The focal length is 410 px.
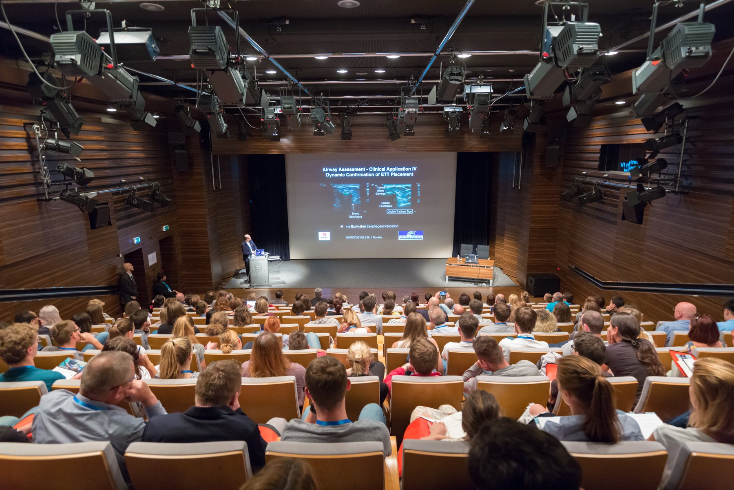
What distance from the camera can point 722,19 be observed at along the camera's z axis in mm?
4781

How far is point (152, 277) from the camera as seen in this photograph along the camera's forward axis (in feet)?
32.7

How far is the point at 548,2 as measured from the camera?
3639mm

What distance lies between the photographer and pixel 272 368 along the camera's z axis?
10.2 ft

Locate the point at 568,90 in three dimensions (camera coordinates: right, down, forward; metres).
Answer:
(2.67, -2.04, 5.44)

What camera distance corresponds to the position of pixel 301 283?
11.8m

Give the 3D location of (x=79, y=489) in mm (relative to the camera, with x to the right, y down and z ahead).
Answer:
(-1253, 1065, 1791)

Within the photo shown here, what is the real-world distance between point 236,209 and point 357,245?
13.6 ft

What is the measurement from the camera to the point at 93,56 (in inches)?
137

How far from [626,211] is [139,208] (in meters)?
9.58

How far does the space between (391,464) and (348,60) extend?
19.7ft

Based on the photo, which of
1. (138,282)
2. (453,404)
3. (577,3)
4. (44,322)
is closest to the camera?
(453,404)

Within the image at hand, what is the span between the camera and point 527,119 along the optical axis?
26.4 feet

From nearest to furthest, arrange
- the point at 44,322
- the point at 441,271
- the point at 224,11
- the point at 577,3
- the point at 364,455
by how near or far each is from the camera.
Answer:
1. the point at 364,455
2. the point at 577,3
3. the point at 224,11
4. the point at 44,322
5. the point at 441,271

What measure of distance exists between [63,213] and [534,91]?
7.50 m

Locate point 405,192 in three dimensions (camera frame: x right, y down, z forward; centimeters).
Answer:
(127, -174, 1355)

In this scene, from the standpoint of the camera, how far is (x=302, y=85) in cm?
816

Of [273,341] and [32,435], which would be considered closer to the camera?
[32,435]

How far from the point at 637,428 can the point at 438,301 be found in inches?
217

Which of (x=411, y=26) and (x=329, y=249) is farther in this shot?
(x=329, y=249)

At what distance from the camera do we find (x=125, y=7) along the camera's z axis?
4438 mm

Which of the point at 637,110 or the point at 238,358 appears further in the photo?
the point at 637,110

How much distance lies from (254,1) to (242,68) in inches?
32.9
